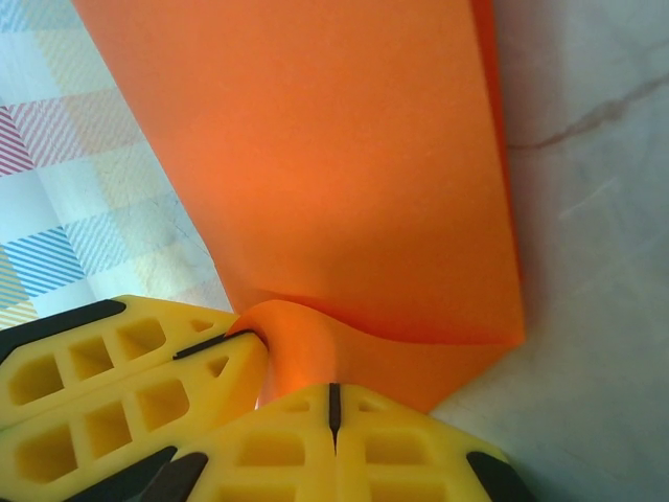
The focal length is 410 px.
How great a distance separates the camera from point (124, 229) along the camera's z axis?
22.6 centimetres

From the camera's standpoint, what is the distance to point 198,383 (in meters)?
0.100

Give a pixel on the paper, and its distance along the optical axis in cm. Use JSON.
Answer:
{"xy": [345, 178], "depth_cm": 6.2}

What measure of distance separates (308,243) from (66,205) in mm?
441

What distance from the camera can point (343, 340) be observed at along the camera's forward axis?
82 millimetres

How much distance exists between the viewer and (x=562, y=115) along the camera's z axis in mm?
39

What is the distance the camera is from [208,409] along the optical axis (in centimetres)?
9.6

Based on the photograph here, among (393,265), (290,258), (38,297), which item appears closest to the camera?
(393,265)

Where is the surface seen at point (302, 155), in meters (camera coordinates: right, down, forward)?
(-0.004, -0.016, 0.066)

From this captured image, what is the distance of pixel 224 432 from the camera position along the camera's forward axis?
0.069m

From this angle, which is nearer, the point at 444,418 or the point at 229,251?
the point at 444,418

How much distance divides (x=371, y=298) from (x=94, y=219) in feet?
0.962

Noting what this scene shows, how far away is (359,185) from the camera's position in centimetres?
6.1

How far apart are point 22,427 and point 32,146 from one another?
48.6cm

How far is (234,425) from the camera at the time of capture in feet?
0.234

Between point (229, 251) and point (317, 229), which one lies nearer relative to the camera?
point (317, 229)

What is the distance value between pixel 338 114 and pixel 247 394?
7.9cm

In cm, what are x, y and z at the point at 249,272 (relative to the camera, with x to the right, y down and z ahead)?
(-2.0, 0.5, 10.3)
